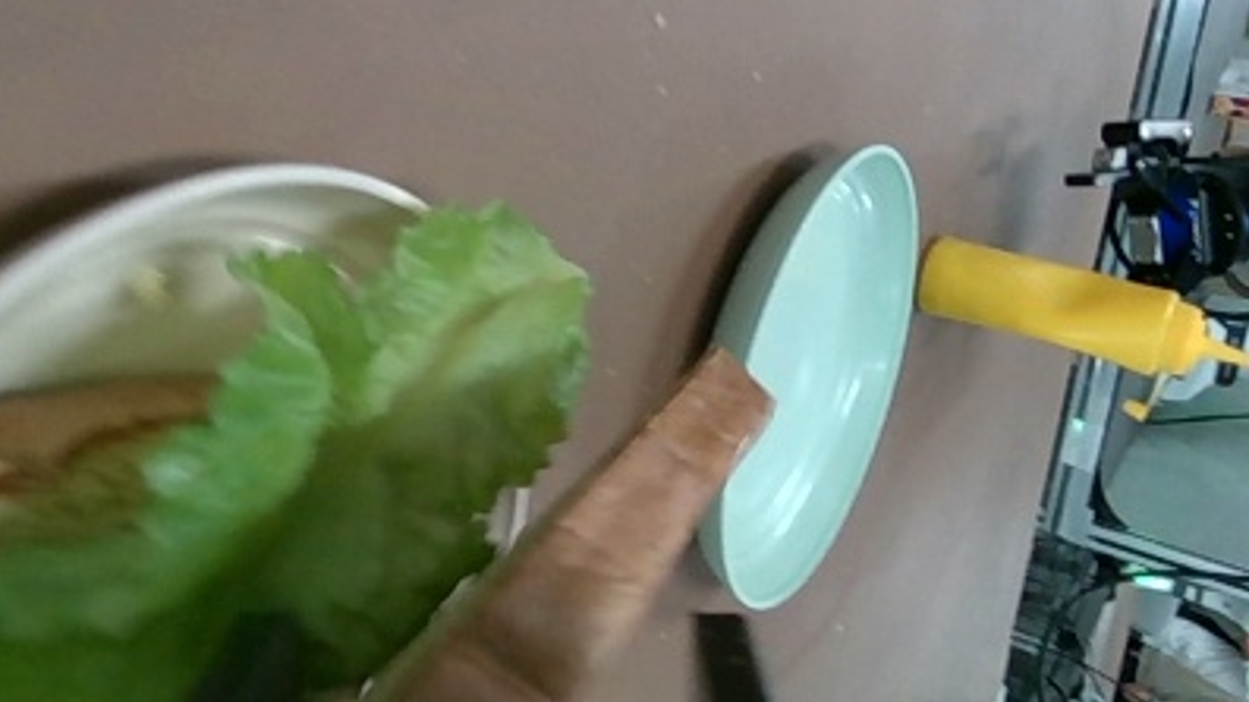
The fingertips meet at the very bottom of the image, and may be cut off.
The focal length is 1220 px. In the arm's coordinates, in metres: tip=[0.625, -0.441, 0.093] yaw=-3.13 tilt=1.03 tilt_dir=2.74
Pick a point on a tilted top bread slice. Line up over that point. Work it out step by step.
Tilted top bread slice: at (593, 580)
Going straight down, the gripper lands at: (379, 614)
Gap right in the picture ≈ 0.002 m
Gap up in the picture ≈ 0.021 m
Picture right, in the arm's axes = (cos(yaw), sin(yaw)) = (cos(-3.13), sin(-3.13)) = (-1.000, -0.012)
Picture up, in the arm's axes = (-sin(yaw), cos(yaw)) = (0.012, -1.000)
Move = gap right × picture right + gap up × picture up = 0.002 × (-1.000, -0.012) + 0.021 × (0.012, -1.000) = (-0.002, -0.021) m
Target = tip + move = (0.625, -0.441) + (-0.002, -0.021) = (0.623, -0.462) m
Distance to move = √((-0.002)² + (-0.021)²) = 0.021 m
Lined up to begin with (within 0.02 m)? 0.021 ≥ 0.02, so no
